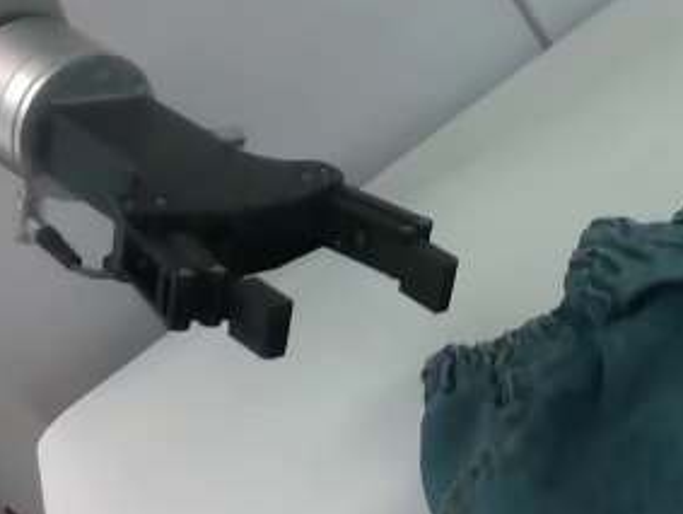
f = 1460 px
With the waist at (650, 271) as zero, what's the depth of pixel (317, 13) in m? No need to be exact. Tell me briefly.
How much farther pixel (317, 13) is than the waist at (650, 271) from the camera: 0.33 m.
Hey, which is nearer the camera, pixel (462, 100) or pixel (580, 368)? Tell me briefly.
Between pixel (462, 100) and pixel (580, 368), the one more in the foreground is pixel (580, 368).
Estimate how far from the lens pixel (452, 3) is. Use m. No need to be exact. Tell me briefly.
Pixel (452, 3) appears at a camera distance of 0.95 m.
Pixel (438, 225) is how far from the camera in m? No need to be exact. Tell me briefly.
Along the camera's viewing axis, pixel (438, 225) is 0.86 m out.
